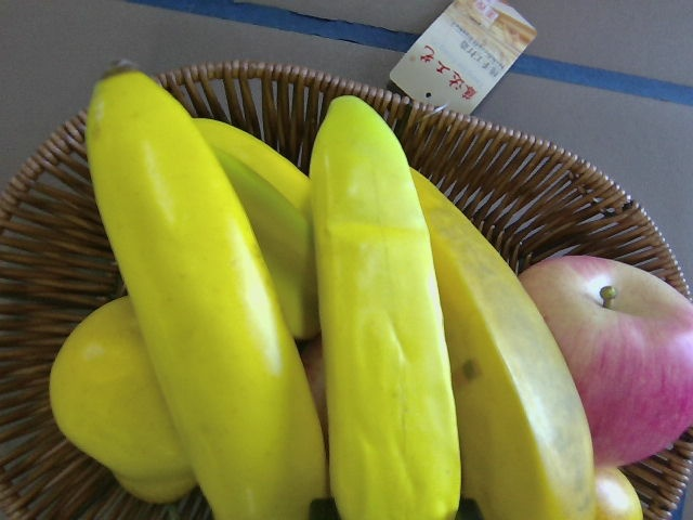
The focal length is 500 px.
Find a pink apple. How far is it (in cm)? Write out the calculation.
Location: (626, 346)
Edges: (592, 257), (668, 443)
Size in the image = sqrt((668 - 592)^2 + (443 - 257)^2) = 201 px
Real size ≈ 7.3 cm
Distance from the camera = focal length * real size / size in the image = 500 * 7.3 / 201 = 18.2 cm
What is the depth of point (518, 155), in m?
0.215
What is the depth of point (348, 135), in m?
0.142
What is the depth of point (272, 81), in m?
0.203
